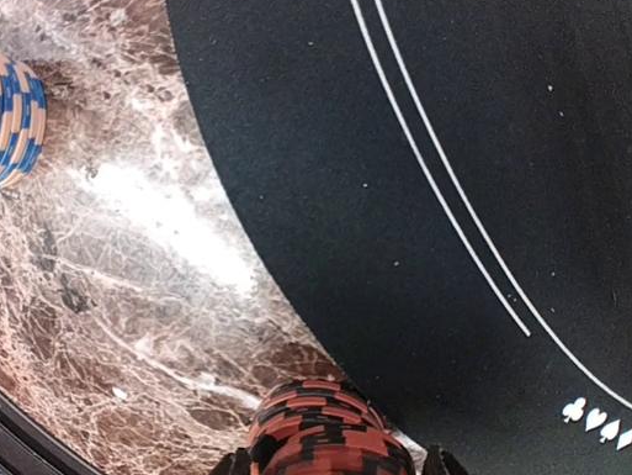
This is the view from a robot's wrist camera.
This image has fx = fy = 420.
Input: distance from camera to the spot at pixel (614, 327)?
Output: 0.101 meters
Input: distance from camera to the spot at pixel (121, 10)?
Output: 0.095 meters
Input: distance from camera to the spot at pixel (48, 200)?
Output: 0.107 meters
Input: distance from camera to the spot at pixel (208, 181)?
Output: 0.103 meters
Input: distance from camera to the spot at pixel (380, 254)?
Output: 0.102 meters
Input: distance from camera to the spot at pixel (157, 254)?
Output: 0.108 meters
